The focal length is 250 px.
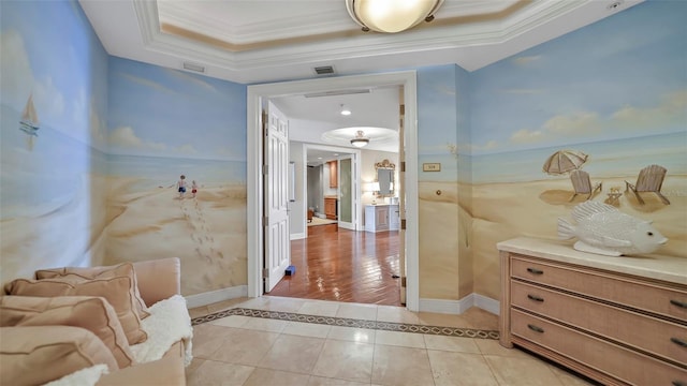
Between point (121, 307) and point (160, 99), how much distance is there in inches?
83.6

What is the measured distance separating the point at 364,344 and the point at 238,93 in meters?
2.90

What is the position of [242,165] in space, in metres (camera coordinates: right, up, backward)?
(-1.18, 0.32, -2.93)

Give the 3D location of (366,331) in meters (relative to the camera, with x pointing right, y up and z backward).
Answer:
(0.21, -1.24, -2.24)

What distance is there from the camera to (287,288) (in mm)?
3209

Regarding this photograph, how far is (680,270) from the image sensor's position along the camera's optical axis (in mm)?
1363

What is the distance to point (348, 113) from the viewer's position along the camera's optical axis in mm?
4133

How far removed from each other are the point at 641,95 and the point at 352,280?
3.28 metres

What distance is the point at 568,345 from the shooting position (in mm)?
1698

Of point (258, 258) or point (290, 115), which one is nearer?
point (258, 258)

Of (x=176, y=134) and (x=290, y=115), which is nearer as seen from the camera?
(x=176, y=134)

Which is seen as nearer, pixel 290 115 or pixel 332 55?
pixel 332 55

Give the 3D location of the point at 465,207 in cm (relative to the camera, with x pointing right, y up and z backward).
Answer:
(128, -15, -264)

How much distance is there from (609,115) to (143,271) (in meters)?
3.63

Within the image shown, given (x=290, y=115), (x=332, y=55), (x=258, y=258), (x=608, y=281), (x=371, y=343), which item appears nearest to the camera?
(x=608, y=281)

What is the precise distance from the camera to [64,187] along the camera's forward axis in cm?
168

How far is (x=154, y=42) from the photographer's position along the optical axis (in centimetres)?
225

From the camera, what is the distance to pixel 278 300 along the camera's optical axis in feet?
9.37

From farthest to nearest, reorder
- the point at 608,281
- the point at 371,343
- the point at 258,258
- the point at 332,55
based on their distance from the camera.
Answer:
the point at 258,258, the point at 332,55, the point at 371,343, the point at 608,281

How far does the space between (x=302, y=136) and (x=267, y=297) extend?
393 centimetres

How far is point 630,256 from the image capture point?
1640 millimetres

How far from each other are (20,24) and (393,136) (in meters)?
5.65

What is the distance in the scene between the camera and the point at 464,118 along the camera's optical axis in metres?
2.63
